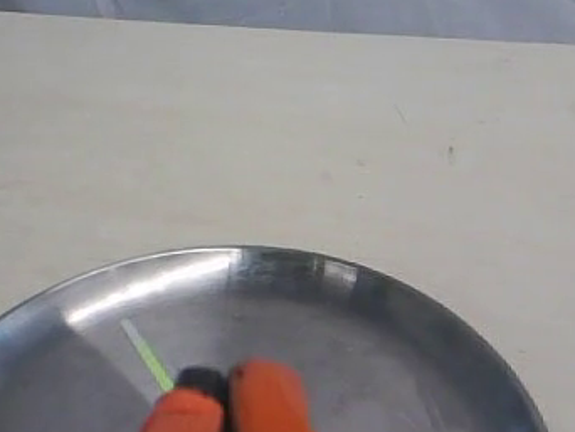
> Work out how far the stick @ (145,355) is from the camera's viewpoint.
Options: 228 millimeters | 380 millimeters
380 millimeters
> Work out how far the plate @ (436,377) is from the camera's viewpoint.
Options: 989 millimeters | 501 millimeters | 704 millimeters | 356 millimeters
356 millimeters
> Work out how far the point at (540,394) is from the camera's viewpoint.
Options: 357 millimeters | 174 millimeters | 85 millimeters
357 millimeters
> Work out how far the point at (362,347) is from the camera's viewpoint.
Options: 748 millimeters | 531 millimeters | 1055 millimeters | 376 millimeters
376 millimeters
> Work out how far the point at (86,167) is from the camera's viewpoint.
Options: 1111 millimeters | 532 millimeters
532 millimeters
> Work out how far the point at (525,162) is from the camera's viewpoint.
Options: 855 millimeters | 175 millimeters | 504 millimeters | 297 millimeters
504 millimeters
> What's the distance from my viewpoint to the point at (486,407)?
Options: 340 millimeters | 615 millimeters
340 millimeters
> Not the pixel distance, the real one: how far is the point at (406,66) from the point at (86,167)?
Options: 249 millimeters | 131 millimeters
249 millimeters
